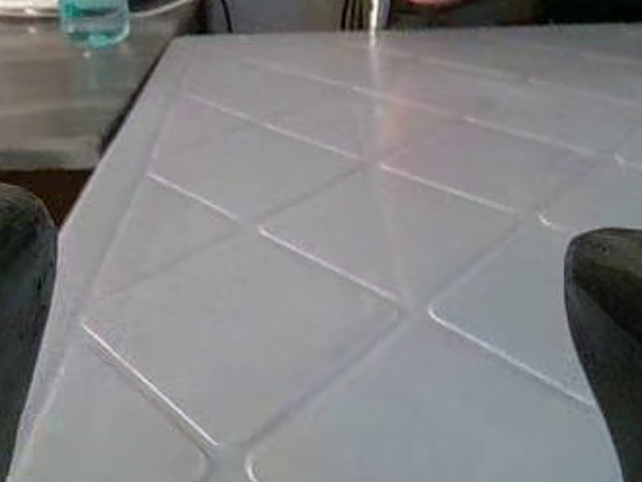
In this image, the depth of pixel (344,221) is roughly 0.408 meters.
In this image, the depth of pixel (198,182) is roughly 0.455 meters.
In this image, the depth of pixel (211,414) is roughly 0.270 meters.
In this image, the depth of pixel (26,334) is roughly 0.088 meters.
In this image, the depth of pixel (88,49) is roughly 0.746 meters.
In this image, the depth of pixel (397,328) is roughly 0.319 meters.
